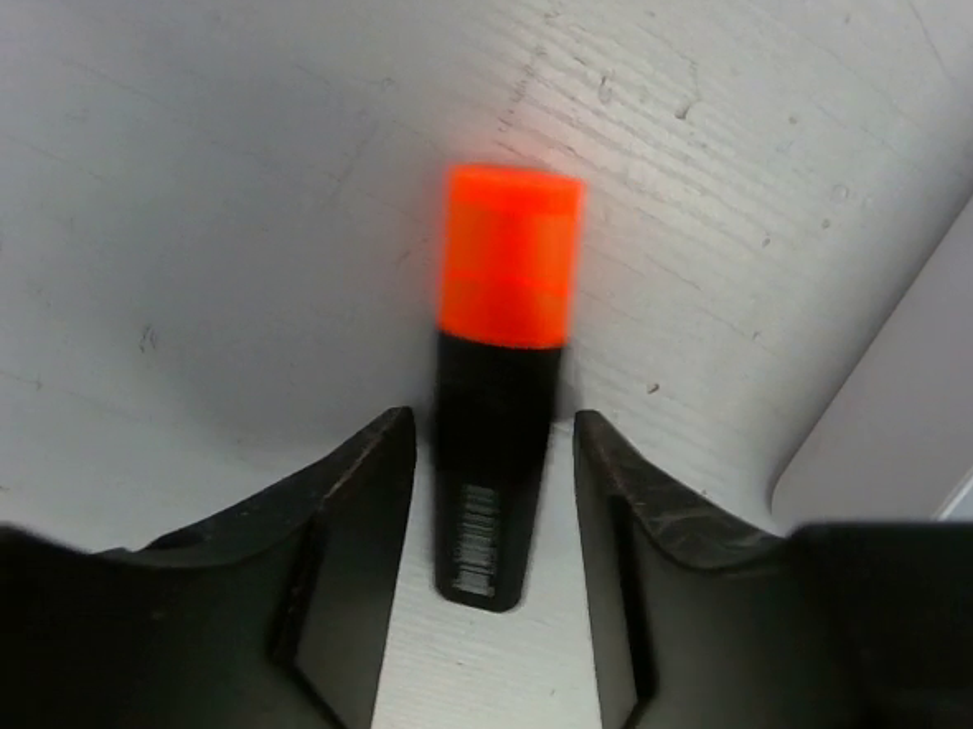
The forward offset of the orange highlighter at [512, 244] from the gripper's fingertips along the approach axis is 0.5 inches.
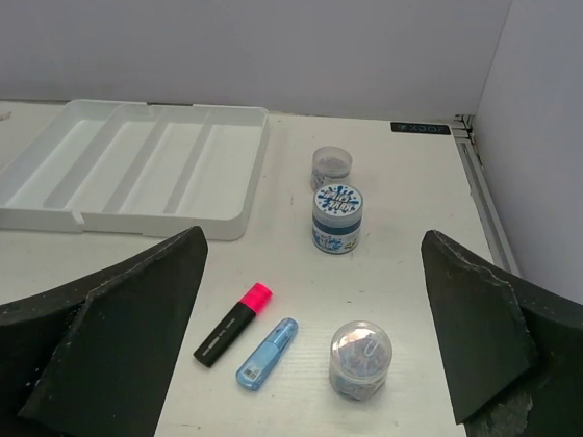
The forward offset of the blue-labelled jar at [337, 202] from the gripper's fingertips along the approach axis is 9.1 inches.
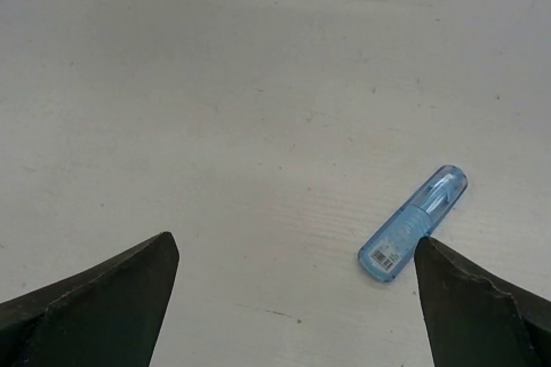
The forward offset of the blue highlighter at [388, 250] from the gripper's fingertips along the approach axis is 2.4 inches.
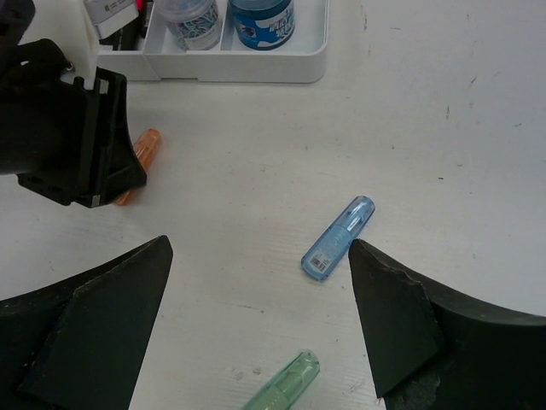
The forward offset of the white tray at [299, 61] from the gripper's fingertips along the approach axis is 8.9 inches.
